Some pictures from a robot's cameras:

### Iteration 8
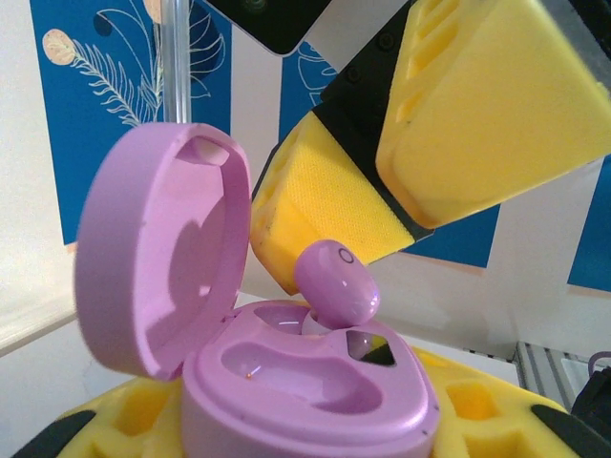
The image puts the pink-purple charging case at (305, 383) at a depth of 6.0 centimeters.
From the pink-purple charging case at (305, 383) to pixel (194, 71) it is 82.7 centimeters.
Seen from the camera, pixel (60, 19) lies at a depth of 55.7 centimeters.
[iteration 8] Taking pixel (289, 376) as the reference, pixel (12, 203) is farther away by 47.6 centimeters.
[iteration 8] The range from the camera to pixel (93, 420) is 5.6 centimeters.

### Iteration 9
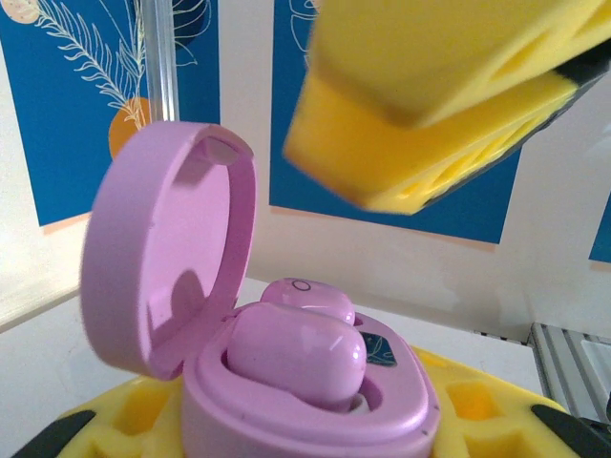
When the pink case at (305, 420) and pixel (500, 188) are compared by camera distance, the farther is pixel (500, 188).
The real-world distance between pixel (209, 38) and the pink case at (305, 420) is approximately 76.4 centimeters.
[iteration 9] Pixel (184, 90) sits 73.8 centimeters from the camera.
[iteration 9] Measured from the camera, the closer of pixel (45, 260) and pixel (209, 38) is pixel (45, 260).
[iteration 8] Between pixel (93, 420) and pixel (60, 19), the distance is 69.3 centimeters.
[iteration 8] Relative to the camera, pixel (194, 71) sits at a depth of 77.3 centimeters.
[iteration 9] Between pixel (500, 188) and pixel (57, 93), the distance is 69.4 centimeters.
